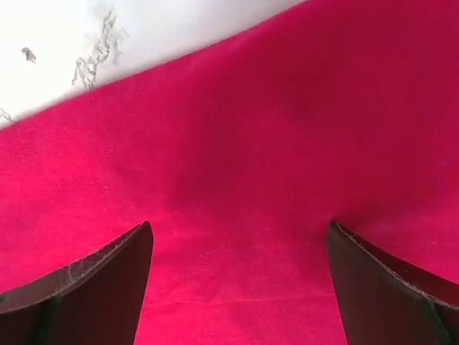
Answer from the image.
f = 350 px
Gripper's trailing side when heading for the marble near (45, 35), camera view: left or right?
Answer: Right.
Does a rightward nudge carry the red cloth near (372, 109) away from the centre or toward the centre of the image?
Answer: Away from the centre.
